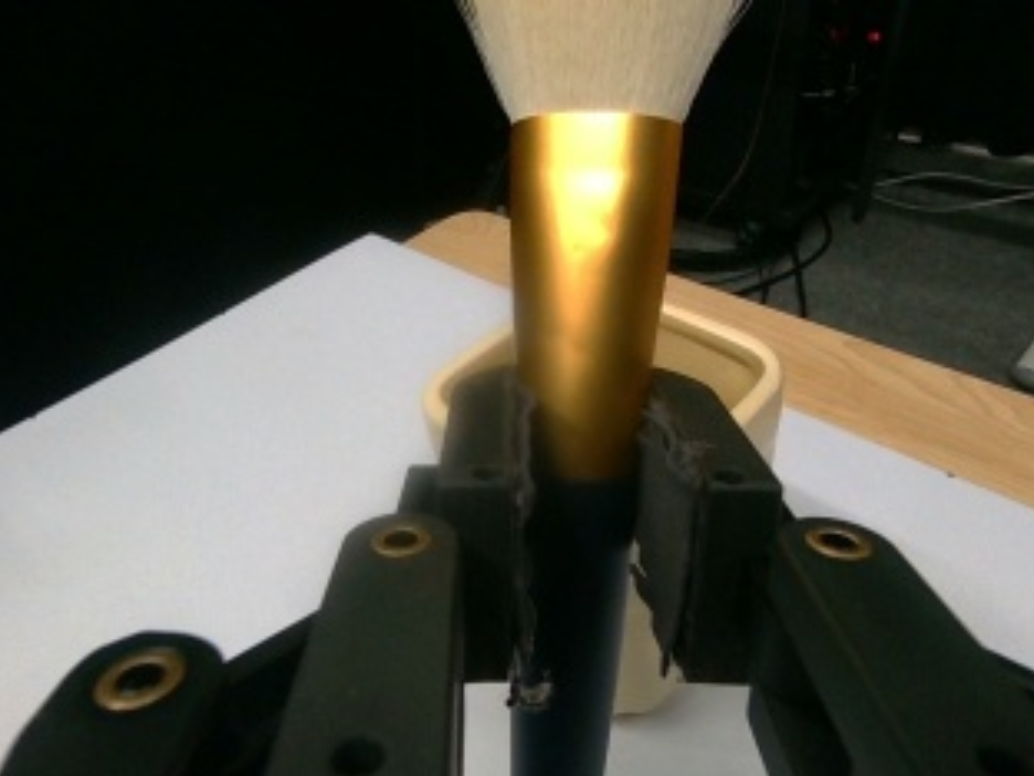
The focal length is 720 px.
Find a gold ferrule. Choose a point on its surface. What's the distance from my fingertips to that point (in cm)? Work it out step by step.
Where the fingertips would meet: at (562, 439), depth: about 11.2 cm
Gold ferrule: at (591, 157), depth: about 8.1 cm
Forward = object depth - fingertip depth = 8.1 - 11.2 = -3.1 cm
Right of the fingertips: about 0.1 cm
Down from the fingertips: about -3.3 cm
Total distance = sqrt(forward^2 + right^2 + down^2) = sqrt((-3.1)^2 + 0.1^2 + (-3.3)^2) = 4.5 cm
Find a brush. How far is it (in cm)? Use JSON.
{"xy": [598, 61], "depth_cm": 7.8}
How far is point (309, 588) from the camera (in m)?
0.296
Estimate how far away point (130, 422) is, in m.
0.396
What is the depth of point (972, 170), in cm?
177.2
